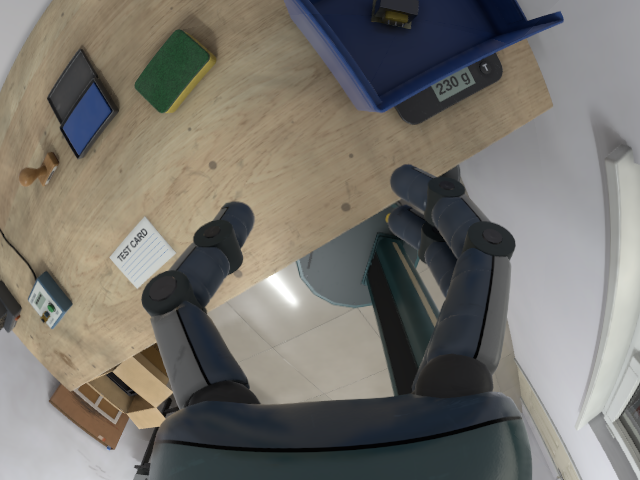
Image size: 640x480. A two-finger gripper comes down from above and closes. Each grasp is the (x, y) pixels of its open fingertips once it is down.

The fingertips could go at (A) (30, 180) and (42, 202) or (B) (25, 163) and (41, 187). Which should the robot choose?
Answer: B

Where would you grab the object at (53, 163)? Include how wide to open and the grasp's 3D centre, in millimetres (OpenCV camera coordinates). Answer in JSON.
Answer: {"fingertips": [[27, 165], [39, 185]], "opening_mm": 48, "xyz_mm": [-473, -106, 297]}

